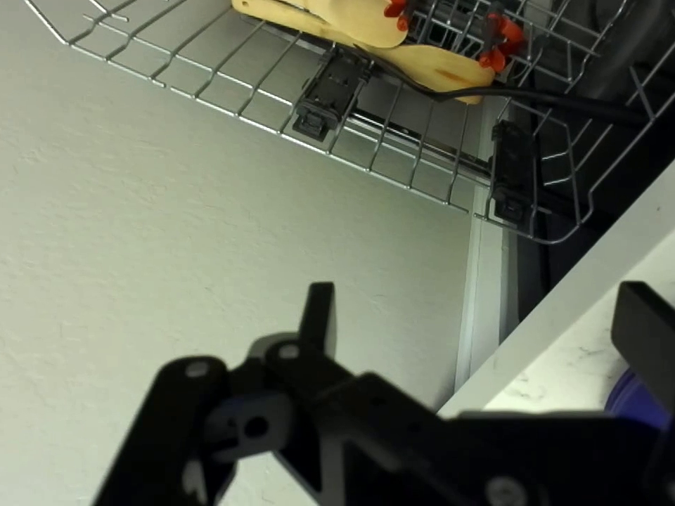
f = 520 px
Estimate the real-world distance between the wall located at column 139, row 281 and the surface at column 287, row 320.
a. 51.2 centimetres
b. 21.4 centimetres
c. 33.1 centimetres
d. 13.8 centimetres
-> d
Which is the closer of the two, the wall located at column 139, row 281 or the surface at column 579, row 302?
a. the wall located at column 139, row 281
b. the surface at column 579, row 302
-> b
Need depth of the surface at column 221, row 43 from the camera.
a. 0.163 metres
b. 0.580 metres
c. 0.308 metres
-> b
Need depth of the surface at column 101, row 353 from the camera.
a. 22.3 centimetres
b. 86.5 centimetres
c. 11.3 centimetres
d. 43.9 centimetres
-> d
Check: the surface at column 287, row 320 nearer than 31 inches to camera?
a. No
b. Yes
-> b
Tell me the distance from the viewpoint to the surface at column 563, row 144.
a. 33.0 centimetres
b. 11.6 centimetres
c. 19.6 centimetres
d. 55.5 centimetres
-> d
